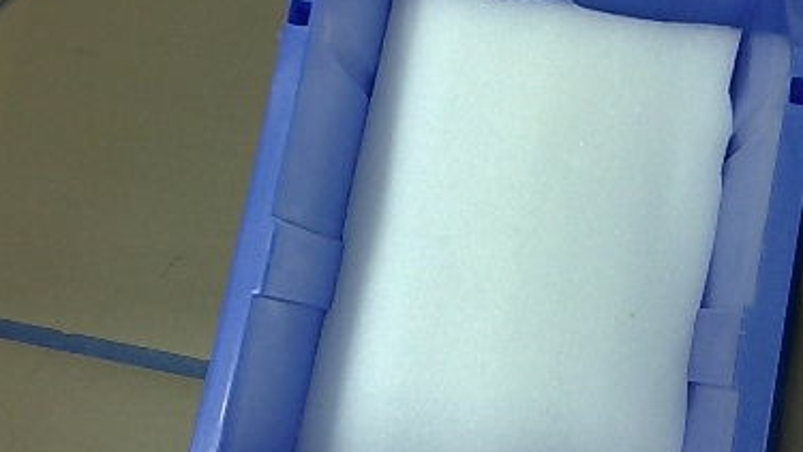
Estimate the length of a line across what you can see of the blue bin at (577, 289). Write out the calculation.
Physical size ≈ 20.0 cm
Endpoints: (239, 243), (782, 318)
Size in pixels = √((782 - 239)² + (318 - 243)²) = 548 px
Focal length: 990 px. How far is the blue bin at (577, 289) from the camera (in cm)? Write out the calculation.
Depth = focal length × physical size / size in pixels = 990 × 20.0 / 548 = 36.1 cm
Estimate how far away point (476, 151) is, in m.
0.480
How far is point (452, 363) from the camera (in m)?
0.462
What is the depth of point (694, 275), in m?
0.459
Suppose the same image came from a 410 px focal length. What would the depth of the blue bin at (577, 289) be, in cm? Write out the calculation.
Depth = focal length × physical size / size in pixels = 410 × 20.0 / 548 = 15.0 cm
